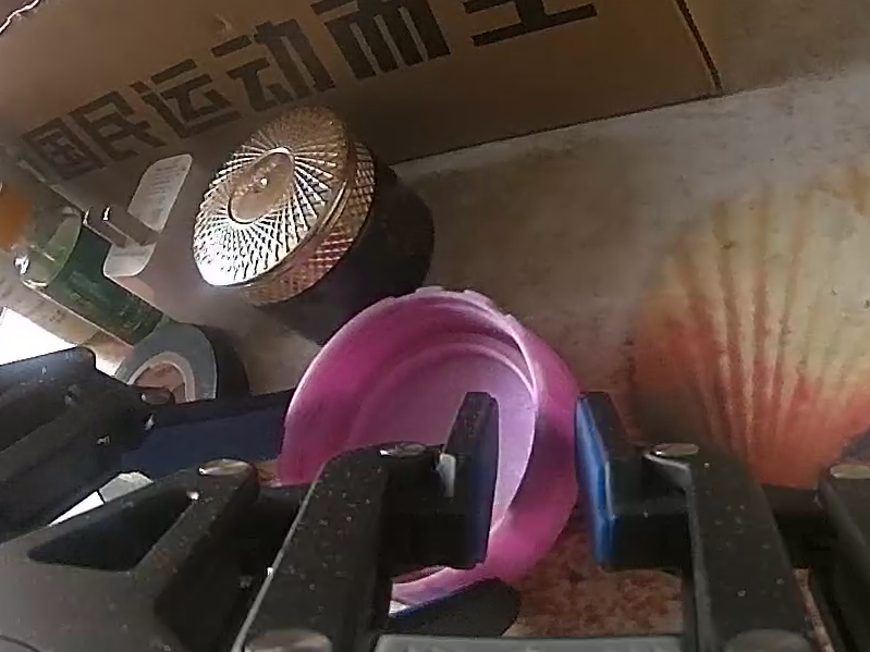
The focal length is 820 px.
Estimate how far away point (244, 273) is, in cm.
20.1
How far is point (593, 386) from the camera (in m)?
0.186
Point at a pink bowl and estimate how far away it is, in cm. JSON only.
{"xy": [399, 373], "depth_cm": 17.3}
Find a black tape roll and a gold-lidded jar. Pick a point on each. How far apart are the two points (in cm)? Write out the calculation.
Black tape roll: pixel (187, 359), depth ≈ 24.2 cm
Gold-lidded jar: pixel (308, 226), depth ≈ 19.7 cm
Difference in the image plane ≈ 6.9 cm
Depth difference = 24.2 - 19.7 = 4.5 cm
Straight-line distance = sqrt(difference in the image plane^2 + depth difference^2) = sqrt(6.9^2 + 4.5^2) = 8.2 cm
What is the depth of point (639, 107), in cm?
22.2
